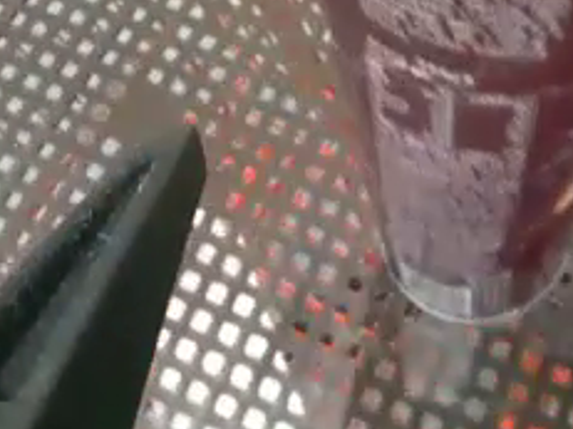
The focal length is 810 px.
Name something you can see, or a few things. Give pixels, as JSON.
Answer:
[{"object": "can", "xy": [492, 70]}]

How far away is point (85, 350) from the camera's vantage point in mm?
92

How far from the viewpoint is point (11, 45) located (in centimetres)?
36.0

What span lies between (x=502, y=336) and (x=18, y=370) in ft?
0.729

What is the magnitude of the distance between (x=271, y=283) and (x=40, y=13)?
0.502ft

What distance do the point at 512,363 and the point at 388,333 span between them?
4.6 centimetres

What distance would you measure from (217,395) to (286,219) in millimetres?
69

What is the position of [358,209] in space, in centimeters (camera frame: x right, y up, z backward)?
(2.8, 0.2, -31.1)

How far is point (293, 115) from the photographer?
0.331 m

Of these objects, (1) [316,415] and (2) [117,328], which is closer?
(2) [117,328]

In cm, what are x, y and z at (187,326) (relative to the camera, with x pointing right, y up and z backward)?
(-3.5, -4.1, -31.1)

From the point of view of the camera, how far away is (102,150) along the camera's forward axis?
0.341 m

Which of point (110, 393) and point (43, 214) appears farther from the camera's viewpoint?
point (43, 214)

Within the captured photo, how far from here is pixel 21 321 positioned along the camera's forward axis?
9.5cm

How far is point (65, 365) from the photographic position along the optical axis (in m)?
0.088

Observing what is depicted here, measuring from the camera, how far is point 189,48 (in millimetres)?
347

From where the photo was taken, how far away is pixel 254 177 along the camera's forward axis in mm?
327
